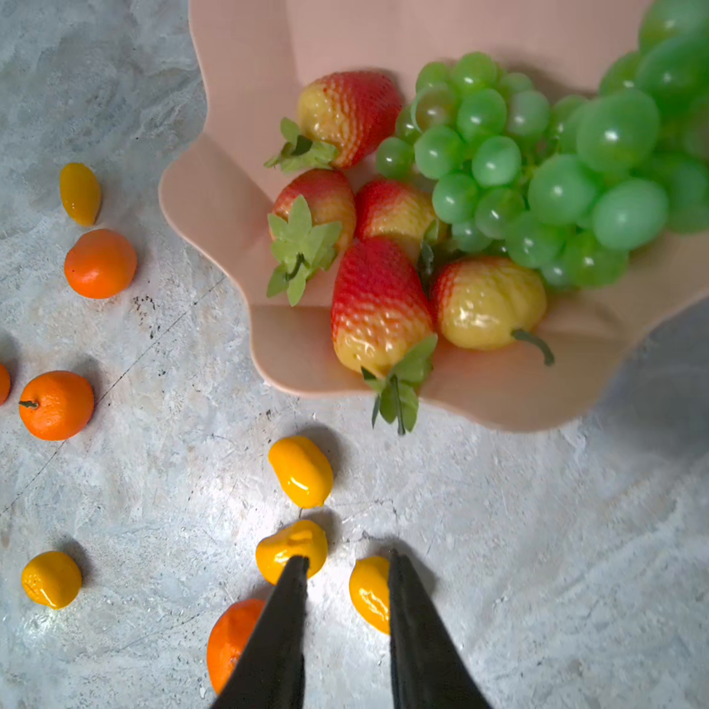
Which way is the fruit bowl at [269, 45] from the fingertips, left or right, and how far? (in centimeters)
4 cm left
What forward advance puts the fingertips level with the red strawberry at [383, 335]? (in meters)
0.07 m
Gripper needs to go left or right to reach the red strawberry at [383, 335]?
right
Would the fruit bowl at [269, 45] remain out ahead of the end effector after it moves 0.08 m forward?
yes
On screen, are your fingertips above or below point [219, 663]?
above
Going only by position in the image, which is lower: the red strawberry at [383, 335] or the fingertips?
the fingertips
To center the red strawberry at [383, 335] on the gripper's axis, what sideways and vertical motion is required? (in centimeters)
1 cm right and 3 cm up
